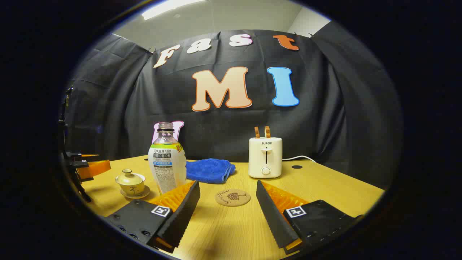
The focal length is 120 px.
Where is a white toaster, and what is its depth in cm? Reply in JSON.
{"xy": [265, 157], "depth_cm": 37.9}
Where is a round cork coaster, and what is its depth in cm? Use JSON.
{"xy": [233, 197], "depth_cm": 25.8}
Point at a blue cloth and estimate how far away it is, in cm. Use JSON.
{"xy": [210, 169], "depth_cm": 42.7}
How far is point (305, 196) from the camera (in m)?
0.22
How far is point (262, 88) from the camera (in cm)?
62.3
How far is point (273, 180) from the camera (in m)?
0.37
